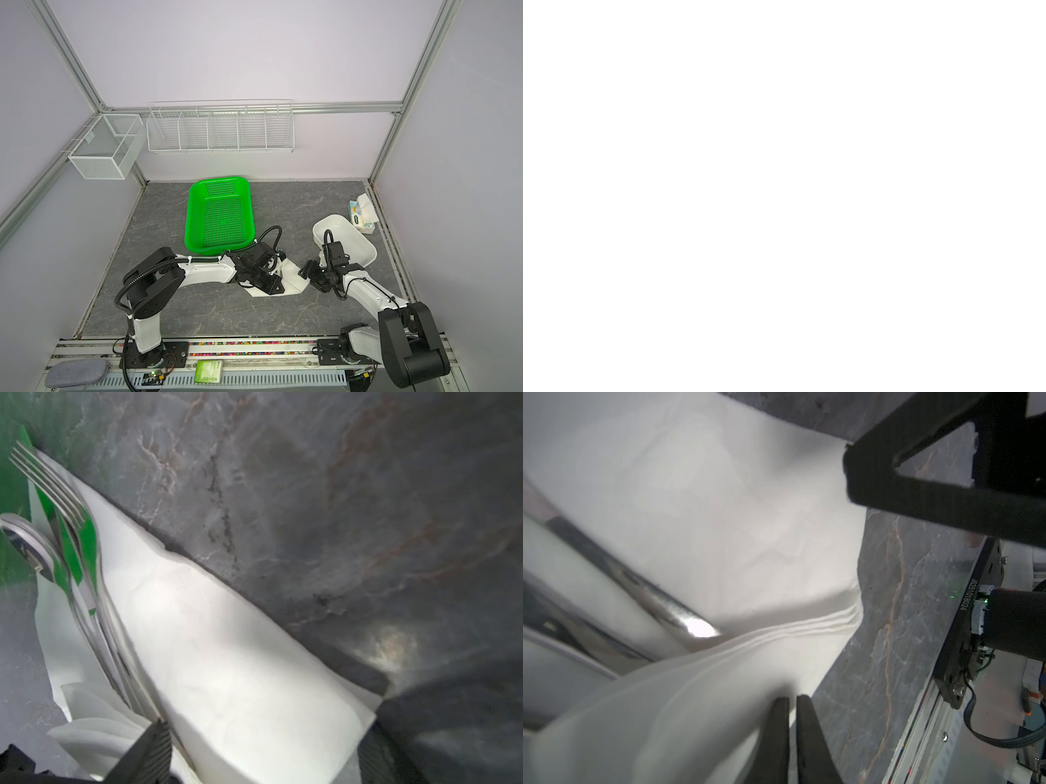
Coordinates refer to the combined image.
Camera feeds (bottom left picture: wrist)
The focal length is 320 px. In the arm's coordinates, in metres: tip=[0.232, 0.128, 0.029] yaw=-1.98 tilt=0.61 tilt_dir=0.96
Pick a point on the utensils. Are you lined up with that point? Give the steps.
Utensils: pixel (81, 561)
Going straight down, the gripper lands at: (288, 703)
Gap right in the image ≈ -0.121 m
Gap up in the image ≈ 0.024 m
Image right, in the arm's axes = (cos(yaw), sin(yaw)) = (cos(-1.98), sin(-1.98)) = (-0.398, -0.917)
Image up, in the arm's axes = (-sin(yaw), cos(yaw)) = (0.917, -0.398)
Move = gap right · image right + gap up · image up = -0.121 · (-0.398, -0.917) + 0.024 · (0.917, -0.398) = (0.070, 0.101) m
New position = tip + move = (0.232, 0.128) + (0.070, 0.101) = (0.302, 0.229) m
Length of the move = √(0.070² + 0.101²) = 0.123 m
Lined up (within 0.02 m)? 0.123 ≥ 0.02, so no
